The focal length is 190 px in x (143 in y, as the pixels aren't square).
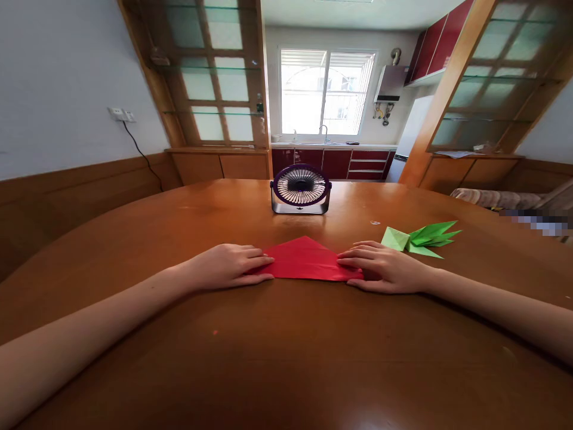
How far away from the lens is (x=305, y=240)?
405mm

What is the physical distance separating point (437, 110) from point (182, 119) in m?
2.25

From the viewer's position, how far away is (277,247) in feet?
1.26

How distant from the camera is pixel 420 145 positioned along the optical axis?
1.73 metres

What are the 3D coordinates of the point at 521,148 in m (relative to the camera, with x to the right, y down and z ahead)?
(2.260, -0.849, 1.691)

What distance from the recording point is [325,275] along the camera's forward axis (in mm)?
301

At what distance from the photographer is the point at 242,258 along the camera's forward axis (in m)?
0.28

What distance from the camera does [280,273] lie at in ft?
1.02

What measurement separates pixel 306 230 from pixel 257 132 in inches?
71.33

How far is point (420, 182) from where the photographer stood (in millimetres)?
1706

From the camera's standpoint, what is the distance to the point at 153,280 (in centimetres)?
24.2

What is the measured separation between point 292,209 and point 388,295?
372mm

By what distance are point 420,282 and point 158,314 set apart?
34.4 centimetres

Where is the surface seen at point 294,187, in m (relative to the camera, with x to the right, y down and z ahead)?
(0.025, -0.100, 0.521)

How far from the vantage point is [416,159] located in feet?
5.80

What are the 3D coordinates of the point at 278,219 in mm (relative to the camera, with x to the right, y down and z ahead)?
(-20, 15, 517)
